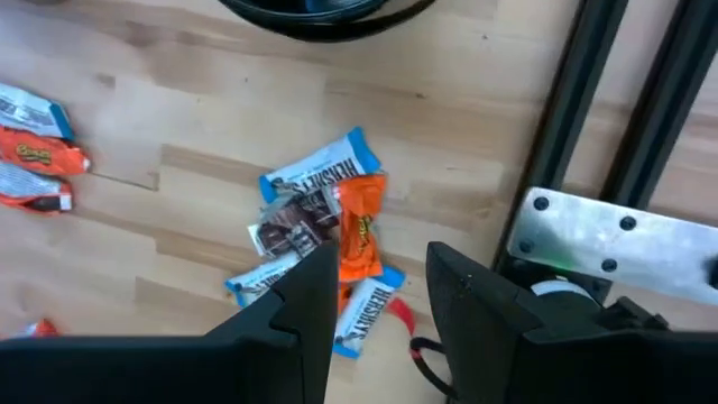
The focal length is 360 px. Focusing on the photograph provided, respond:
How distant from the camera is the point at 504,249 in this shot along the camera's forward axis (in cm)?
26.3

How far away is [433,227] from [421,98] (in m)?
0.096

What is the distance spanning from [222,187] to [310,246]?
0.092 metres

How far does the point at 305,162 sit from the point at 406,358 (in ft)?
0.615

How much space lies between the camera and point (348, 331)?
0.299 meters

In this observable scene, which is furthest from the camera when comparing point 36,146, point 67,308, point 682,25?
point 67,308

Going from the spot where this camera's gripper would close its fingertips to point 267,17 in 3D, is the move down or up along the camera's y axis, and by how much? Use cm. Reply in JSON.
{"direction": "up", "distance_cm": 9.8}

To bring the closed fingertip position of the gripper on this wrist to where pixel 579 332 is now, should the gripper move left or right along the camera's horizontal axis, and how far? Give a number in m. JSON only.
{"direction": "right", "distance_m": 0.025}

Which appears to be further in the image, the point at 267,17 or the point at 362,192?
the point at 362,192

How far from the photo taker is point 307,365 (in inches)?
2.64

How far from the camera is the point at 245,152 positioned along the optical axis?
28.9 cm

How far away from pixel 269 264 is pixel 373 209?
9.9 centimetres

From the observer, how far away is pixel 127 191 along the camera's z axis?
316mm

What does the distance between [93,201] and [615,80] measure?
42.1cm

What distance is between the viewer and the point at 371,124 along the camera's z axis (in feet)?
0.880

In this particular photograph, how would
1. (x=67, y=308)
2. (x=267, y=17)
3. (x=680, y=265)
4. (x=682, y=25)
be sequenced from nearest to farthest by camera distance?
(x=267, y=17) < (x=682, y=25) < (x=680, y=265) < (x=67, y=308)

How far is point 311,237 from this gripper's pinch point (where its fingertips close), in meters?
0.170

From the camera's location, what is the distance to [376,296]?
0.951ft

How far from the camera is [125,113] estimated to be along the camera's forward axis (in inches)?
11.74

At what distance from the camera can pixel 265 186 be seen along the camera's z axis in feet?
0.933

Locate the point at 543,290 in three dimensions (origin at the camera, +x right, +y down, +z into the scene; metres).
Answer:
(0.111, 0.054, 0.218)

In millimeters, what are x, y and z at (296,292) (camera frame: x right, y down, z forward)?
(-12, 18, 73)

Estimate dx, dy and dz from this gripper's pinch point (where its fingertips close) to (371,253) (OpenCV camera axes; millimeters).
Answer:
(0, 21, 166)

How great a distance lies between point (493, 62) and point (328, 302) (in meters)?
0.220

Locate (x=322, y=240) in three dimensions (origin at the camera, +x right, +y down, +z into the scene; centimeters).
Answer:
(-2.7, 3.0, 27.6)

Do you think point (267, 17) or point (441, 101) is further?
point (441, 101)

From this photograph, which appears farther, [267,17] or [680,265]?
[680,265]
